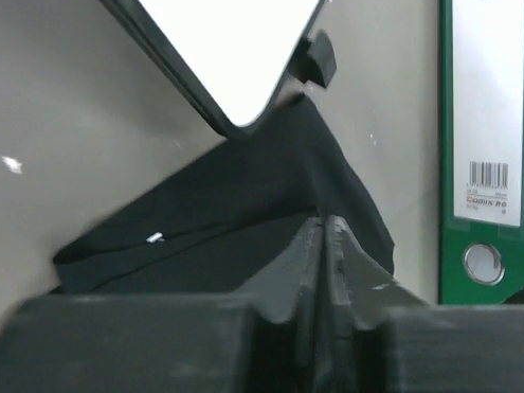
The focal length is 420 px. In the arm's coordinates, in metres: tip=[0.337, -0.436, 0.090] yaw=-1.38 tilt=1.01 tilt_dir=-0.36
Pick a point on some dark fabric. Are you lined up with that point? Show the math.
Dark fabric: pixel (227, 214)
Spot straight below the gripper: (235, 206)
Gap right in the image ≈ -0.004 m
Gap up in the image ≈ -0.004 m
Image right, in the arm's axes = (cos(yaw), sin(yaw)) = (cos(-1.38), sin(-1.38)) = (0.190, -0.982)
Image up, in the arm's axes = (-sin(yaw), cos(yaw)) = (0.982, 0.190)
Move = gap right × image right + gap up × image up = -0.004 × (0.190, -0.982) + (-0.004) × (0.982, 0.190) = (-0.005, 0.003) m
Goal = tip + move = (0.337, -0.436) + (-0.005, 0.003) = (0.332, -0.433) m
Distance to move = √((-0.005)² + 0.003²) = 0.006 m
Lined up (within 0.02 m)? 0.006 < 0.02, so yes
